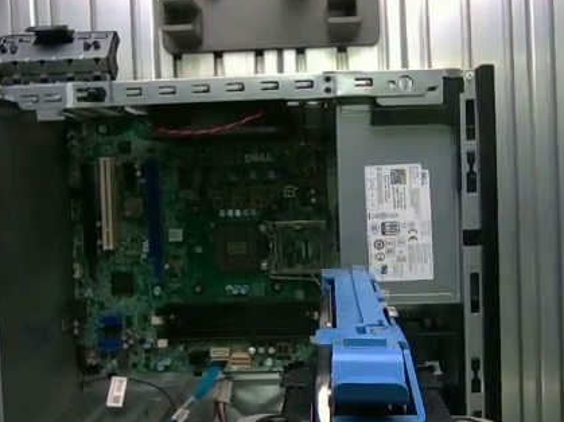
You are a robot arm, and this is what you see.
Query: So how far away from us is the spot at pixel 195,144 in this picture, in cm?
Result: 50.2 cm
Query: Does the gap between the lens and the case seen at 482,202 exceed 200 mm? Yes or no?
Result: yes
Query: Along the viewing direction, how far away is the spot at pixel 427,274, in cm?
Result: 34.9 cm
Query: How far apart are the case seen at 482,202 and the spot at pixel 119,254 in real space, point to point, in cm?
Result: 33.9 cm
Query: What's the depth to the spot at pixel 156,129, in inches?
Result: 14.2 in
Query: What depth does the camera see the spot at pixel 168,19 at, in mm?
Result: 481 mm
